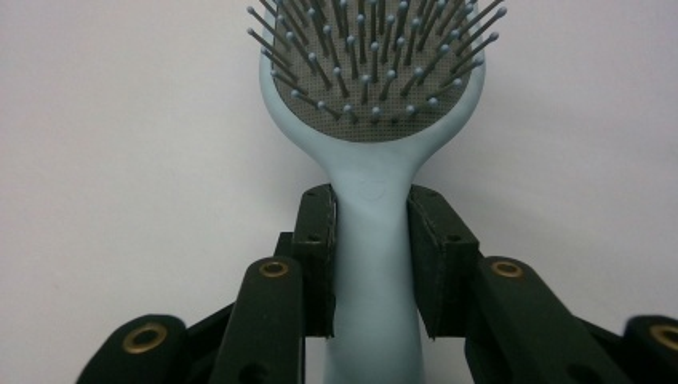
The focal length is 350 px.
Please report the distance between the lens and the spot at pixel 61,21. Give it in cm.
about 19.6 cm
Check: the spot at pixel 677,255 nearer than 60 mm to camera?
no
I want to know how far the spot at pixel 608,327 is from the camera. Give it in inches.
about 4.9 in
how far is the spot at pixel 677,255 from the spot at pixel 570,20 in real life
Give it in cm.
about 12.6 cm
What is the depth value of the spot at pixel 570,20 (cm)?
about 18.3 cm
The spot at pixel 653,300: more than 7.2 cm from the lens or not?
yes
